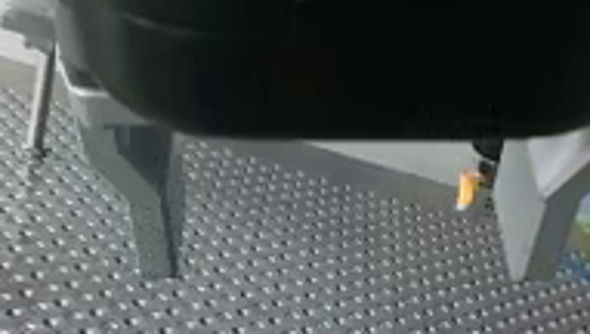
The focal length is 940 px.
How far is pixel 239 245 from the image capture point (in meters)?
0.631

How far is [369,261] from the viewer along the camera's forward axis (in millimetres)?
661

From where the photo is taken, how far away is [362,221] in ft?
2.348

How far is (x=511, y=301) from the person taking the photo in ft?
2.184

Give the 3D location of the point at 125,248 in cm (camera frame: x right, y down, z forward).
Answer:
(-10.7, 5.1, 58.5)

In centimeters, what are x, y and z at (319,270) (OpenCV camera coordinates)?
(1.7, 7.0, 62.9)

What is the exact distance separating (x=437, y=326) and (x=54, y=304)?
0.806ft

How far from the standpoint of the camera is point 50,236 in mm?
575

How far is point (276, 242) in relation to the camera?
64.8 centimetres

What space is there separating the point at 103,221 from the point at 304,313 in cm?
14.6

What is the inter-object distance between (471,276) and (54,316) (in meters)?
0.316

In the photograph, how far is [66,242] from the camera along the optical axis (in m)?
0.574

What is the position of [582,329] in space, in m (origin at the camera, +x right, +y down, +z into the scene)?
(0.201, 0.114, 0.659)

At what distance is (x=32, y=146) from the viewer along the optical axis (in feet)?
2.167

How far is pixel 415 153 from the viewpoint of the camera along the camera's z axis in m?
0.877

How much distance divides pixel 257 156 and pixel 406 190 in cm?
12.9

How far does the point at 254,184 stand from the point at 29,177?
0.174 meters
